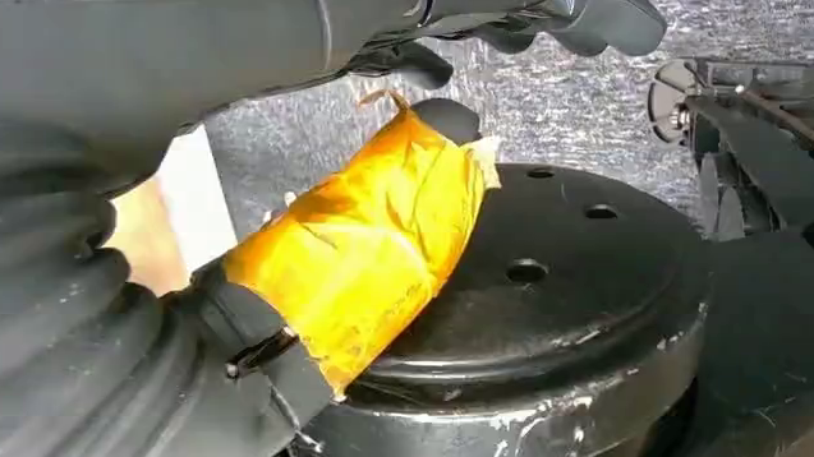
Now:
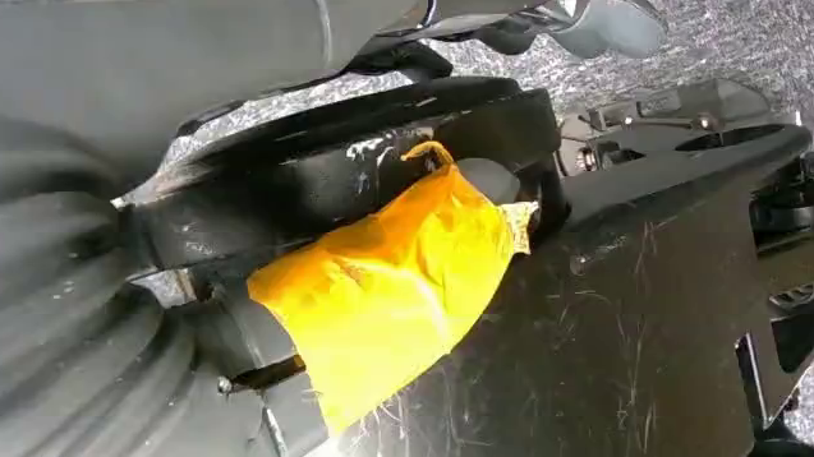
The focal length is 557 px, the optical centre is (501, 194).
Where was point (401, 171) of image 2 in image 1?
moved
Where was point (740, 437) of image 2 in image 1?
out of view
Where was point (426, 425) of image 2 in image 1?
out of view
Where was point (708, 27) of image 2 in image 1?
out of view
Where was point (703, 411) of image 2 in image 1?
out of view
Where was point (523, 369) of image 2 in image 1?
out of view
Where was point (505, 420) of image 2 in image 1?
out of view
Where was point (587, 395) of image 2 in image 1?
out of view
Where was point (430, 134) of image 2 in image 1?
moved
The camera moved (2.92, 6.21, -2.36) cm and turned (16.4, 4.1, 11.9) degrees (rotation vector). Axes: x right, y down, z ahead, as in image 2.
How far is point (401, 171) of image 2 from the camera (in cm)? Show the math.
Match in image 1: it moved, so can't triangulate
Depth ≈ 9.5 cm
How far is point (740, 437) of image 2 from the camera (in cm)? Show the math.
Match in image 1: out of view, so can't triangulate
Depth ≈ 14.2 cm
